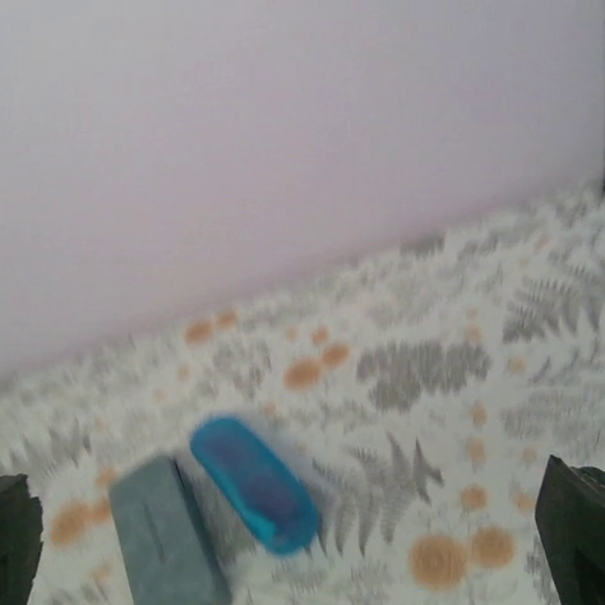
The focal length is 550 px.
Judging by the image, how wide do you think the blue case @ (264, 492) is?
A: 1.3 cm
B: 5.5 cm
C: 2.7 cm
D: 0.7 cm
B
